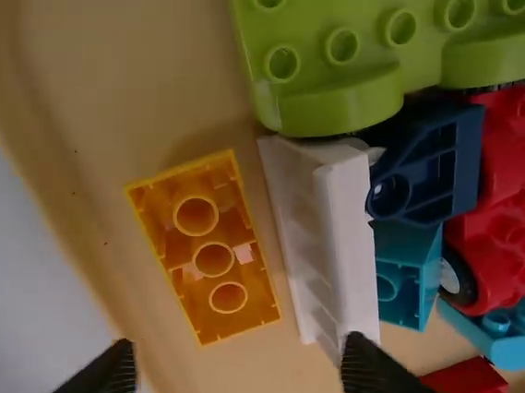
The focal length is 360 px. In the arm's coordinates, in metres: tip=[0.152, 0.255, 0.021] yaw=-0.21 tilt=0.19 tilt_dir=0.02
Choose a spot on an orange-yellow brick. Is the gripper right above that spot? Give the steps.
Orange-yellow brick: at (213, 261)
Spot straight below the gripper: (221, 288)
Gap right in the picture ≈ -0.002 m
Gap up in the picture ≈ 0.010 m
Picture right, in the arm's axes = (cos(yaw), sin(yaw)) = (cos(-0.21), sin(-0.21)) = (0.978, -0.208)
Picture up, in the arm's axes = (-sin(yaw), cos(yaw)) = (0.208, 0.978)
Move = gap right × picture right + gap up × picture up = -0.002 × (0.978, -0.208) + 0.010 × (0.208, 0.978) = (0.000, 0.010) m
Goal = tip + move = (0.152, 0.255) + (0.000, 0.010) = (0.152, 0.265) m
Distance to move = √(0.000² + 0.010²) = 0.010 m
Lined up (within 0.02 m)? 0.010 < 0.02, so yes
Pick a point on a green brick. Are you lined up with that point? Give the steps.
Green brick: at (331, 65)
Spot straight below the gripper: (221, 288)
Gap right in the picture ≈ 0.030 m
Gap up in the picture ≈ 0.070 m
Picture right, in the arm's axes = (cos(yaw), sin(yaw)) = (cos(-0.21), sin(-0.21)) = (0.978, -0.208)
Picture up, in the arm's axes = (-sin(yaw), cos(yaw)) = (0.208, 0.978)
Move = gap right × picture right + gap up × picture up = 0.030 × (0.978, -0.208) + 0.070 × (0.208, 0.978) = (0.044, 0.062) m
Goal = tip + move = (0.152, 0.255) + (0.044, 0.062) = (0.196, 0.317) m
Distance to move = √(0.044² + 0.062²) = 0.076 m
Lined up (within 0.02 m)? 0.076 ≥ 0.02, so no
